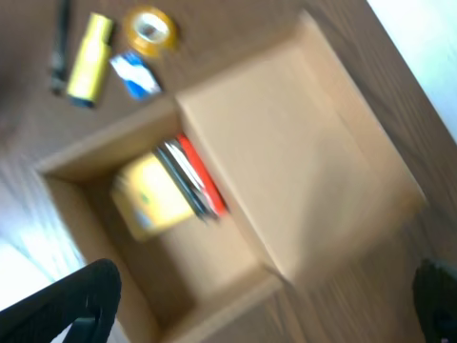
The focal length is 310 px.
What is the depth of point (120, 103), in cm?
37.7
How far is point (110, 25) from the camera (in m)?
0.385
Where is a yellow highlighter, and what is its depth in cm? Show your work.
Position in the image: (89, 63)
Endpoints: (77, 105), (106, 18)
Span in the image = sqrt((106 - 77)^2 + (105 - 18)^2) = 92 px
Physical span ≈ 11.3 cm
Depth = focal length * physical span / span in the image = 310 * 11.3 / 92 = 38.1 cm
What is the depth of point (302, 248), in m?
0.282
